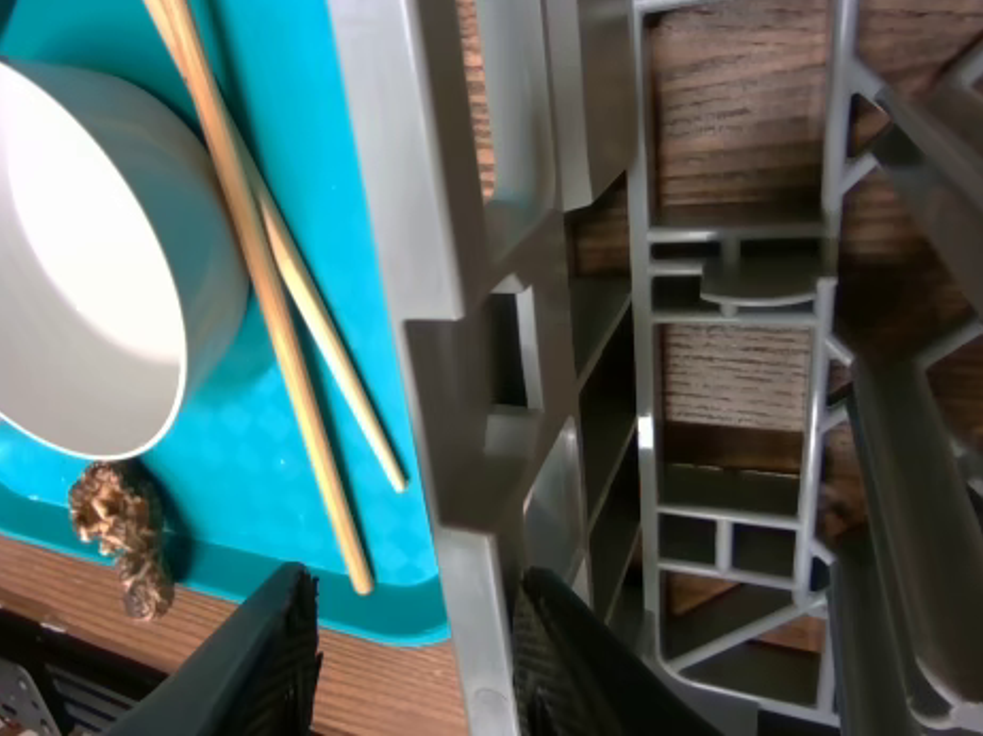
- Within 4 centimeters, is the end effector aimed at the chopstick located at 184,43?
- No
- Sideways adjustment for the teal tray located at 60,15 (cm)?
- 10.3 centimeters to the left
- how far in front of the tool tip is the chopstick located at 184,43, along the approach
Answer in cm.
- 11.9 centimeters
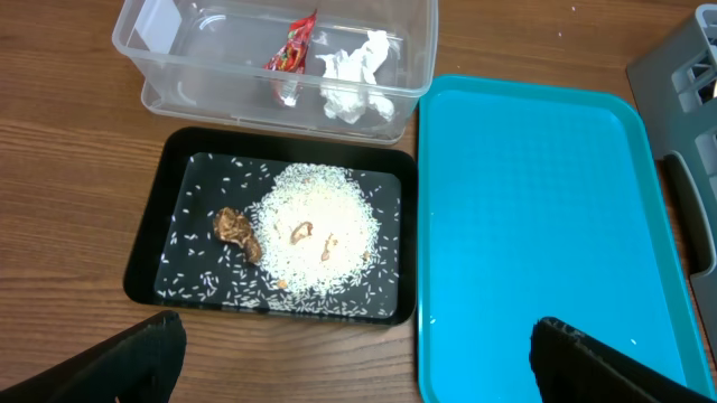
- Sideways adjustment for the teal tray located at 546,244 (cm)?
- 21.4 centimeters to the right
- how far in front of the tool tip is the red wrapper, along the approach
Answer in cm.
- 37.8 centimeters
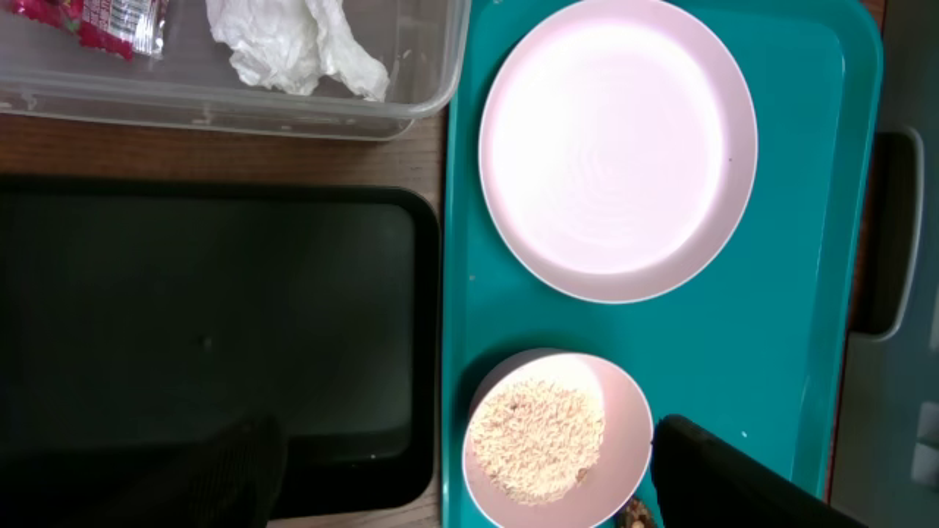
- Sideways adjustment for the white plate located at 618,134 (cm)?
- 9.6 centimeters to the right
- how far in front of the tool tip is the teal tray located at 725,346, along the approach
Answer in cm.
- 21.8 centimeters
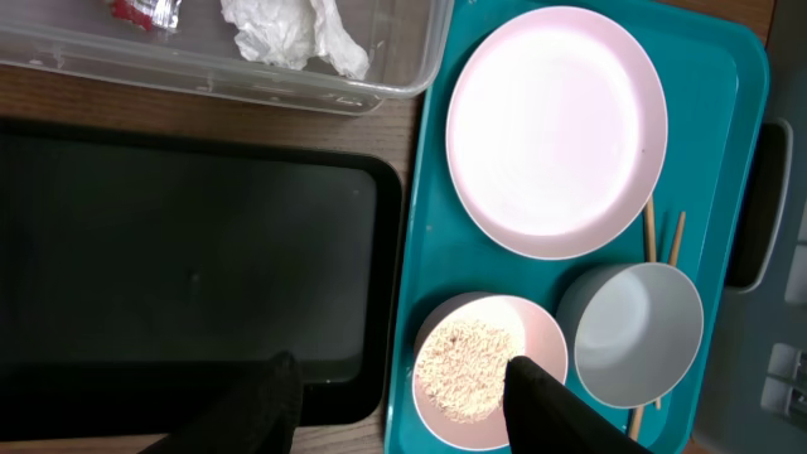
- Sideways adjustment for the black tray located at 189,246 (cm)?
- 14.8 centimeters to the left
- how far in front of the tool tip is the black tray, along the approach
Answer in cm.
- 17.5 centimeters
